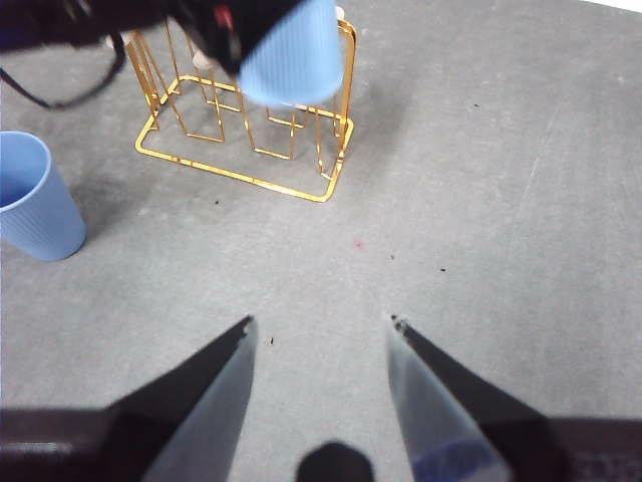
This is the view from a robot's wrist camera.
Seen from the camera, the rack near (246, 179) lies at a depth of 495 mm.
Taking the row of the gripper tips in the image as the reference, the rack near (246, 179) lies above it.
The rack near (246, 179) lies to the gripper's left.
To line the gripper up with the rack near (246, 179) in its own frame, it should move 90 mm left and 45 mm down.
